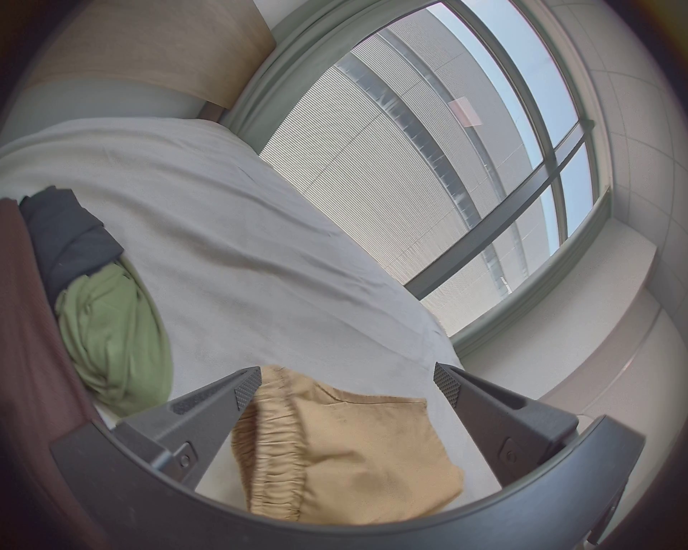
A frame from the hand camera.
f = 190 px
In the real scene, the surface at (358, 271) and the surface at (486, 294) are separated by 139.6 cm, point to point.
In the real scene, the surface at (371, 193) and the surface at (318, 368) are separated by 100.7 cm, point to point.
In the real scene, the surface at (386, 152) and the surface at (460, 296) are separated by 123.2 cm, point to point.
